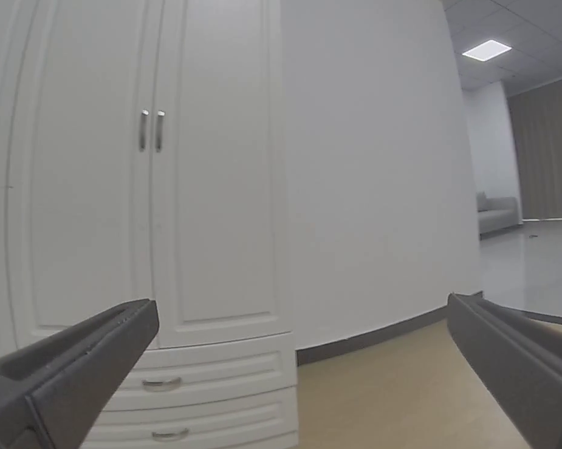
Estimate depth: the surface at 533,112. 176.7 in
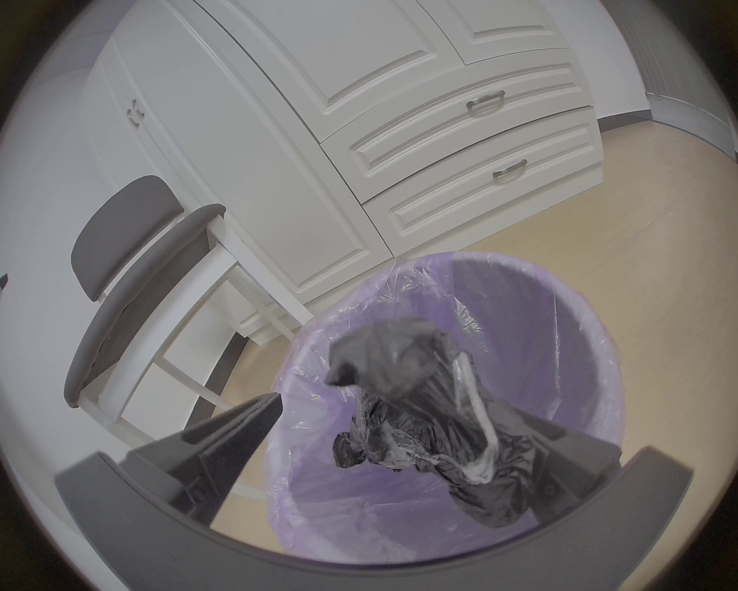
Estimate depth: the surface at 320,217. 20.3 in
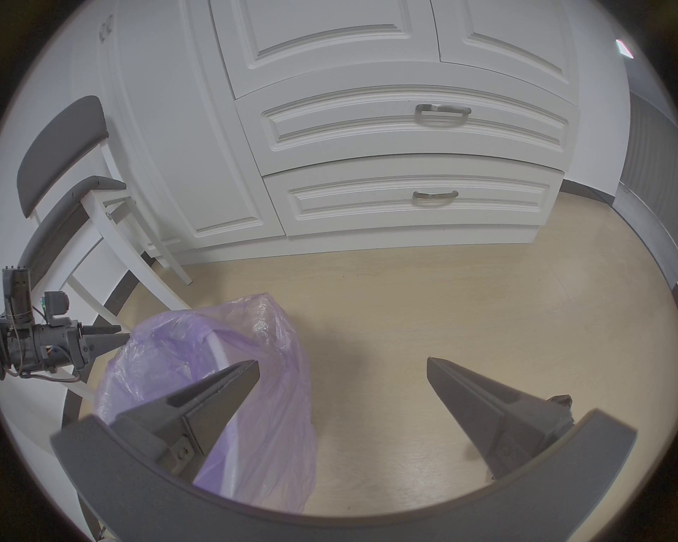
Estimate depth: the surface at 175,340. 5.9 in
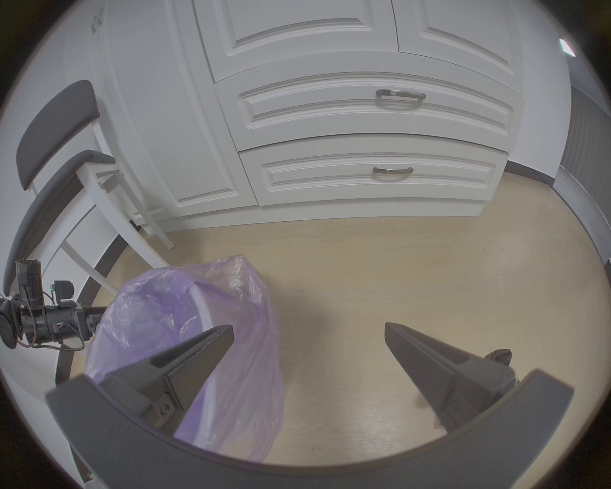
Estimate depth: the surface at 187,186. 18.6 in
